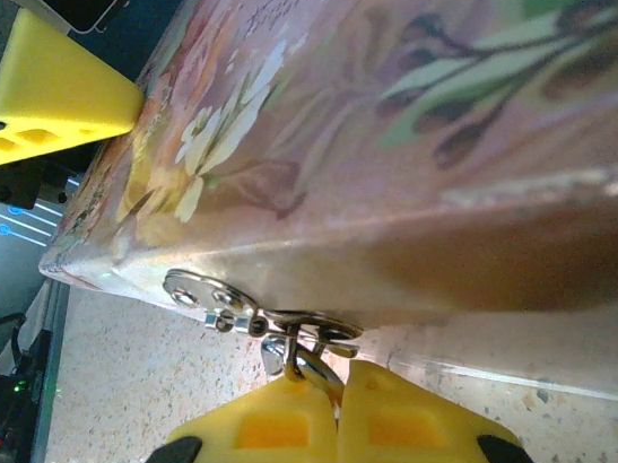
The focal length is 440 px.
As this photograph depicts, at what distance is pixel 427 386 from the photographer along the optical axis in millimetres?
120

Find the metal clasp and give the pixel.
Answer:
(210, 295)

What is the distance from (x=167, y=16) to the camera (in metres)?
0.634

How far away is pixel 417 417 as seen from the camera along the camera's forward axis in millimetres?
71

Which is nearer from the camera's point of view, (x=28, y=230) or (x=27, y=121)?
(x=27, y=121)

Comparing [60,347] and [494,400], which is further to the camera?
[60,347]

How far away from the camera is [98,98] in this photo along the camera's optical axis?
13.5cm

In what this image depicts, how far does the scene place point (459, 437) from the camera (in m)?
0.062

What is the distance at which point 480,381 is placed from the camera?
108mm

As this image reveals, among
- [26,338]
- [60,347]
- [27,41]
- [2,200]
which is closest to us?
[27,41]

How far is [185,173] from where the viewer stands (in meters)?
0.077

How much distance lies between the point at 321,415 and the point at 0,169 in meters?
0.180

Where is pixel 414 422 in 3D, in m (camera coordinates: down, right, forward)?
(0.031, 0.017, 0.071)

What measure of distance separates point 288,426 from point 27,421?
0.437 m

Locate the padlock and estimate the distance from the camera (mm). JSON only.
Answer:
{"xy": [316, 368], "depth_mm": 84}

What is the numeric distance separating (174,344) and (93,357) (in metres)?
0.147

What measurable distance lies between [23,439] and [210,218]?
1.447ft

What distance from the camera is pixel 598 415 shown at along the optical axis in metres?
0.087

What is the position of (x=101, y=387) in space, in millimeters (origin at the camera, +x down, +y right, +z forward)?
(109, -144, 315)
